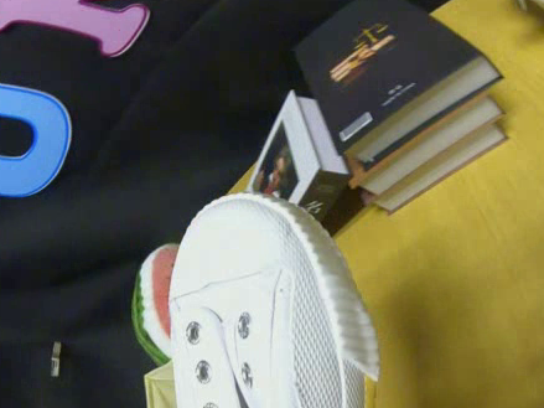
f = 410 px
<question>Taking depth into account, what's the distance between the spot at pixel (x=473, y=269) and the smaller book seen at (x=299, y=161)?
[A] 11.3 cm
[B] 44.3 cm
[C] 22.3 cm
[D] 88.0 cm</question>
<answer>[C]</answer>
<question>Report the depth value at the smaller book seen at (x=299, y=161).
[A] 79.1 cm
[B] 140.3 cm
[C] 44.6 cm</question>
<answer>[C]</answer>
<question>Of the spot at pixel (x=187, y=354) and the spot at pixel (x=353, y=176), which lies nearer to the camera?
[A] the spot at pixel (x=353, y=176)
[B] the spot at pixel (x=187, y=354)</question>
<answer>[B]</answer>
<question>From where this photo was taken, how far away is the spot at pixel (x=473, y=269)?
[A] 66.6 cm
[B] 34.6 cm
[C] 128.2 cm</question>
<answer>[B]</answer>
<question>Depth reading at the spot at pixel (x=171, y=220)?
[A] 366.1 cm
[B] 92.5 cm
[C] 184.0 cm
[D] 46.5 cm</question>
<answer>[B]</answer>
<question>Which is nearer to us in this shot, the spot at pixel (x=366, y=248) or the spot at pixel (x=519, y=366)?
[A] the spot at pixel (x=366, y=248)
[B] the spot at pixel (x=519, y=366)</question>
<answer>[B]</answer>
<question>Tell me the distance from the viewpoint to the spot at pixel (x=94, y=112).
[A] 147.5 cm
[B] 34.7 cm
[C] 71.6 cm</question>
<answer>[C]</answer>
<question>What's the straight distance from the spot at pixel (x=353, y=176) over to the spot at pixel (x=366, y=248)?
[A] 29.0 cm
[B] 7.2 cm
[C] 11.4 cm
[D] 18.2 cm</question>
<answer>[C]</answer>
